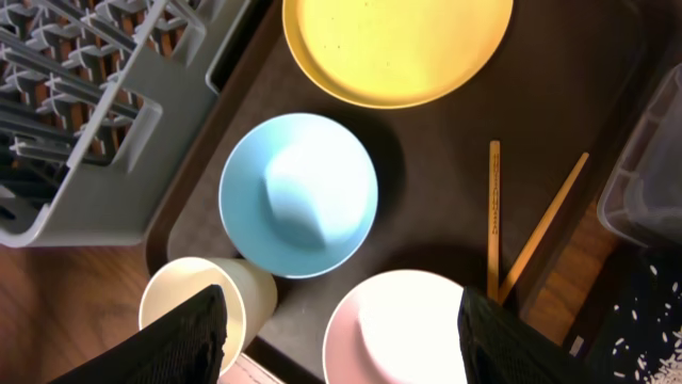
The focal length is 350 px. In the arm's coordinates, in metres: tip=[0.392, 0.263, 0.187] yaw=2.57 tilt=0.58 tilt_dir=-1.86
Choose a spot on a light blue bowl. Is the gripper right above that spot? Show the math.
Light blue bowl: pixel (299, 191)
Spot straight below the gripper: (381, 263)
Error right in the picture ≈ -0.068 m
Error up in the picture ≈ 0.059 m
Picture right, in the arm's axes = (cos(yaw), sin(yaw)) = (cos(2.57), sin(2.57)) = (-0.841, 0.541)
Picture up, in the arm's axes = (-sin(yaw), cos(yaw)) = (-0.541, -0.841)
Move = error right × picture right + error up × picture up = -0.068 × (-0.841, 0.541) + 0.059 × (-0.541, -0.841) = (0.025, -0.086) m
Goal = tip + move = (0.392, 0.263) + (0.025, -0.086) = (0.417, 0.177) m
Length of the move = √(0.025² + (-0.086)²) = 0.090 m
Lined up (within 0.02 m)? 0.090 ≥ 0.02, so no
